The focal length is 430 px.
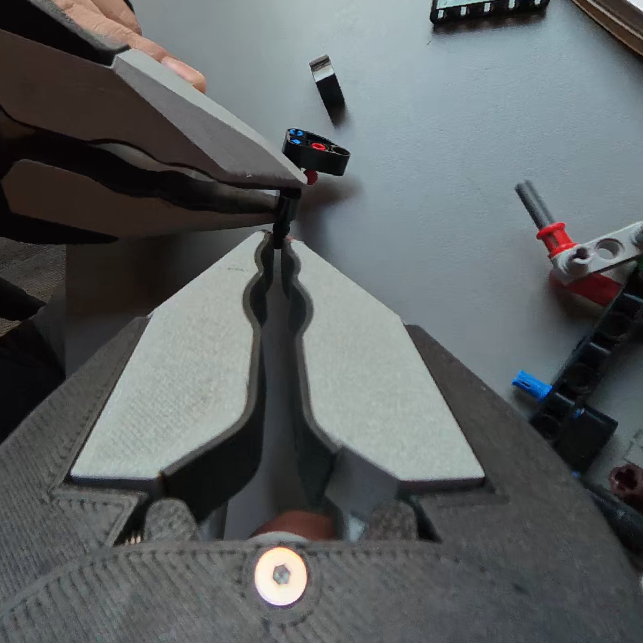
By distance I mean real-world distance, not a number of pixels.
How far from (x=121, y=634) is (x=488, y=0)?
19.7 cm

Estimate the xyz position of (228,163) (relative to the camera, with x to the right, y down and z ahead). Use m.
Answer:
(-0.028, -0.048, 0.123)

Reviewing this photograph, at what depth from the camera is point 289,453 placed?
14.9 centimetres

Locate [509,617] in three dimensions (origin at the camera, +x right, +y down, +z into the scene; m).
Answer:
(0.020, 0.031, 0.052)

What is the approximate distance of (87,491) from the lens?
0.204 ft

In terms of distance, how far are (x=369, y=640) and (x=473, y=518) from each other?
0.023 meters

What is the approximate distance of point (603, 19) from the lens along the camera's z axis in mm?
142

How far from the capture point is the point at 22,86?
0.109 meters

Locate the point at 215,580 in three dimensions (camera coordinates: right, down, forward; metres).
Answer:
(-0.013, 0.029, 0.052)

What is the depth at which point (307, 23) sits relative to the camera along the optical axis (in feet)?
0.593

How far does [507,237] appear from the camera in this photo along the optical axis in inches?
5.56

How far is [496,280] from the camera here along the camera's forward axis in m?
0.140

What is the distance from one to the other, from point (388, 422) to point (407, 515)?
0.016 meters

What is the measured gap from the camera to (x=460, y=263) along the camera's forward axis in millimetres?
144

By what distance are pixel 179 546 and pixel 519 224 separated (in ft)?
0.431

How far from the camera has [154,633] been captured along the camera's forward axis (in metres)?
0.047
